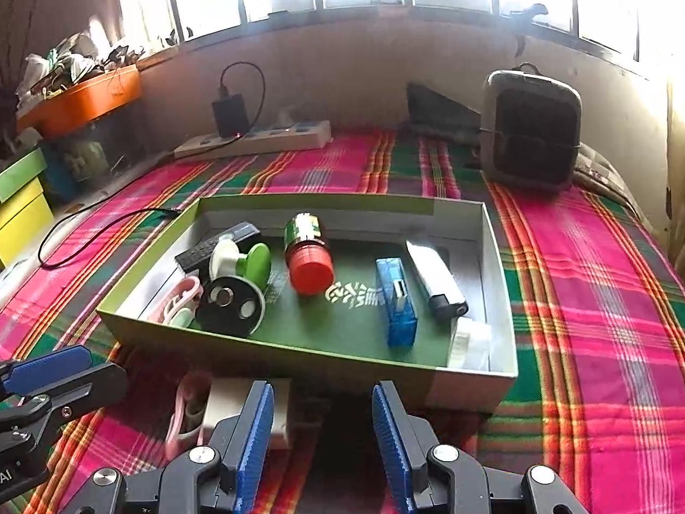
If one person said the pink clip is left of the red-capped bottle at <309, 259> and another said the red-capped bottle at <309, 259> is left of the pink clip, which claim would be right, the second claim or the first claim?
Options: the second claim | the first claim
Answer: the first claim
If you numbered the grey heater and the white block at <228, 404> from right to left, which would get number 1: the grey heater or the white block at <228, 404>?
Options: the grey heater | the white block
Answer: the grey heater
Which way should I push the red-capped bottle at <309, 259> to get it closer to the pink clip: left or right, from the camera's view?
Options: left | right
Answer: left
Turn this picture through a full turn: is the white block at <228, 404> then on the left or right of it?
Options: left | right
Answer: left
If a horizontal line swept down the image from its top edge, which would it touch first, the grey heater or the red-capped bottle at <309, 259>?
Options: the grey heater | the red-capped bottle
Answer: the grey heater
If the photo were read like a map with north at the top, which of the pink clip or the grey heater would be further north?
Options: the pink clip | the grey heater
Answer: the grey heater
